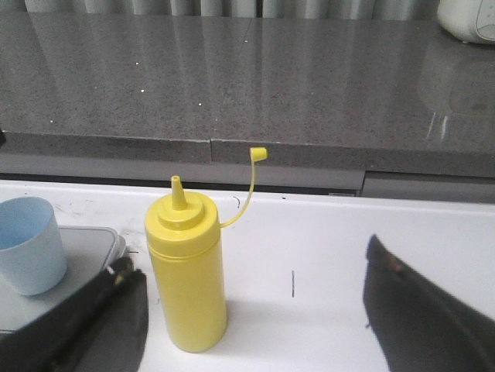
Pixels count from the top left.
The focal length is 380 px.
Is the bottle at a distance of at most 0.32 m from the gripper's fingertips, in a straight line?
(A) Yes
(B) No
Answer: (A)
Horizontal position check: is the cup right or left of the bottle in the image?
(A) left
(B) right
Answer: (A)
